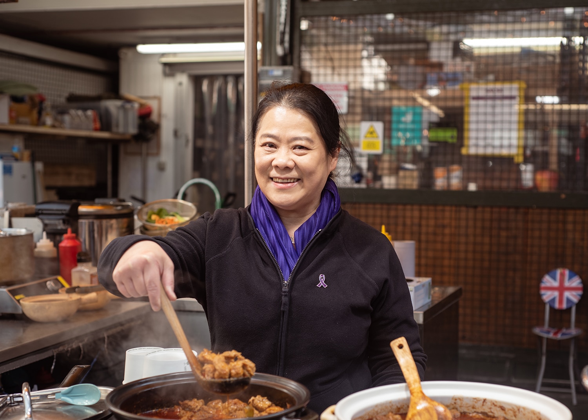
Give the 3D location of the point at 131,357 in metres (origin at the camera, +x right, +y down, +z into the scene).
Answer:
(-0.41, 0.37, 1.46)

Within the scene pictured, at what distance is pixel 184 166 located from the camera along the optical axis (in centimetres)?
760

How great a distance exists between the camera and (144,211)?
349cm

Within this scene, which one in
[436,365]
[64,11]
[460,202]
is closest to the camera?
[436,365]

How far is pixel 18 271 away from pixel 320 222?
1595mm

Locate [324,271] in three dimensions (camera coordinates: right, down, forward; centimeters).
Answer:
(8, 17, 159)

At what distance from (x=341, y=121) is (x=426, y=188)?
71.8 inches

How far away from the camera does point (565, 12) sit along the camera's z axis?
350cm

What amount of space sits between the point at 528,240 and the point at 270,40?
2376 millimetres

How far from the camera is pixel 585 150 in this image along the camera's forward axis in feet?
11.7

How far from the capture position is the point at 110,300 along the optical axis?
112 inches

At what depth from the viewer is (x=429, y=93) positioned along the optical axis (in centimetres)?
375

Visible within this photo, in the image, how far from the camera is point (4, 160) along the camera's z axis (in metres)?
6.21

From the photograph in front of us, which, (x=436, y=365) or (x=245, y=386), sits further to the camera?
(x=436, y=365)

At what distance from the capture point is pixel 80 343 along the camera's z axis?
240 centimetres

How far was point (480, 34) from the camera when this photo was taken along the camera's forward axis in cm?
364

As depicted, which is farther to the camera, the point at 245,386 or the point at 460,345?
the point at 460,345

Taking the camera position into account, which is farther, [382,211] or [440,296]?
[382,211]

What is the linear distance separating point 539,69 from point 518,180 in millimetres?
700

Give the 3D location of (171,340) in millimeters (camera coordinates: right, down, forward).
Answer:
(-572, 611, 2709)

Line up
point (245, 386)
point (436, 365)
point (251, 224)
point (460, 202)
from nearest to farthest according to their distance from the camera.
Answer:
point (245, 386) < point (251, 224) < point (436, 365) < point (460, 202)

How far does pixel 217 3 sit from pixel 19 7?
2.19 metres

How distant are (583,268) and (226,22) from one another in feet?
14.6
